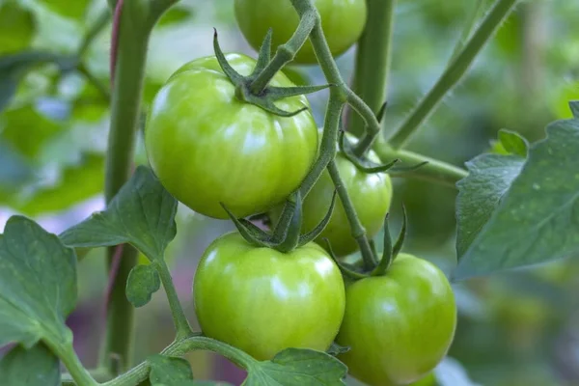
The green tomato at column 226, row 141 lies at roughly 39 cm from the camera.
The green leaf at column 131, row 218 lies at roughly 45 cm from the camera.
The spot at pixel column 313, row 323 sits 40 cm from the camera.
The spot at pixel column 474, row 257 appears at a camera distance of 34 cm.
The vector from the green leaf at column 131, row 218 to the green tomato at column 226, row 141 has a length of 8 cm.
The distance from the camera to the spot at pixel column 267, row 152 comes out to 39 cm.
